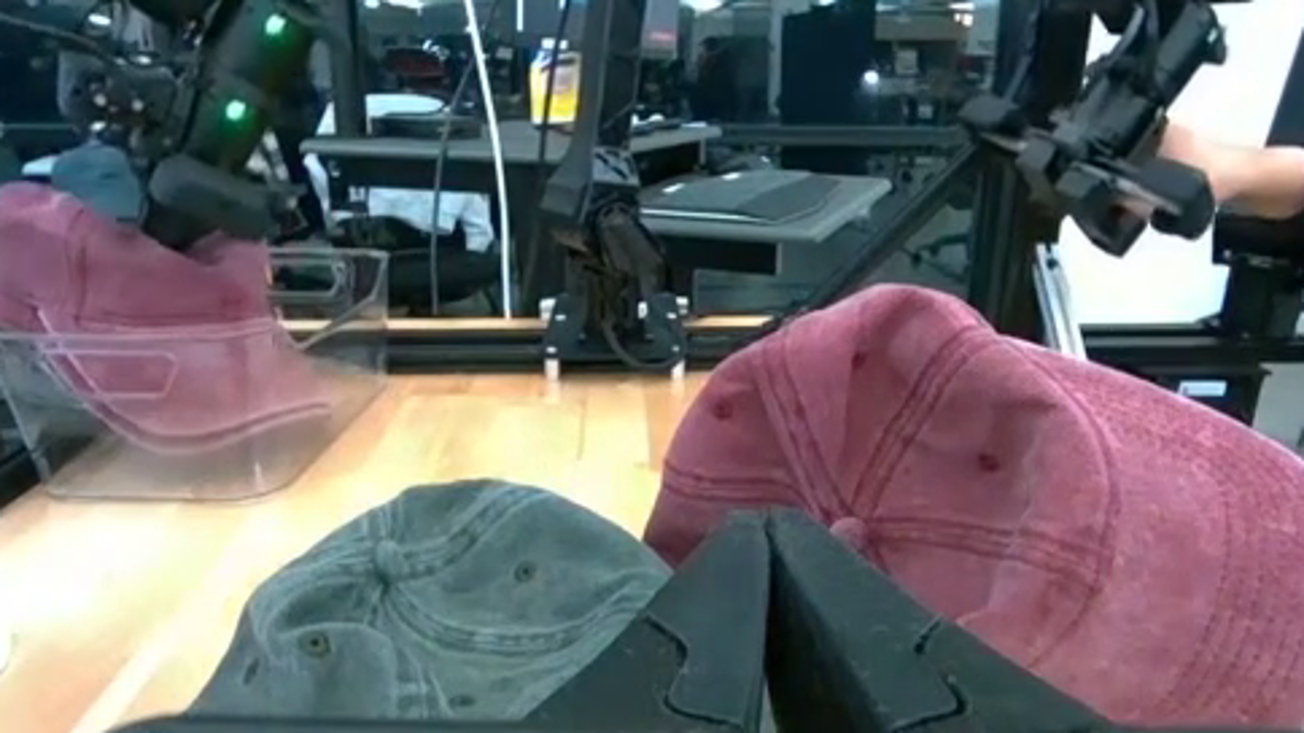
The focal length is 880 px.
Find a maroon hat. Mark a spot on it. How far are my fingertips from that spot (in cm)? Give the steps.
Where the fingertips would meet: pixel (764, 549), depth ≈ 11.0 cm
Maroon hat: pixel (165, 343), depth ≈ 48.8 cm
Forward = object depth − fingertip depth = 48.8 − 11.0 = 37.8 cm
Right of the fingertips ≈ -30.2 cm
Down from the fingertips ≈ -4.9 cm
Total distance = √(forward² + right² + down²) = √(37.8² + (-30.2)² + (-4.9)²) = 48.6 cm
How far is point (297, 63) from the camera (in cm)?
54.1
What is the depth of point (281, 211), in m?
0.56
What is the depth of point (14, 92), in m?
3.28
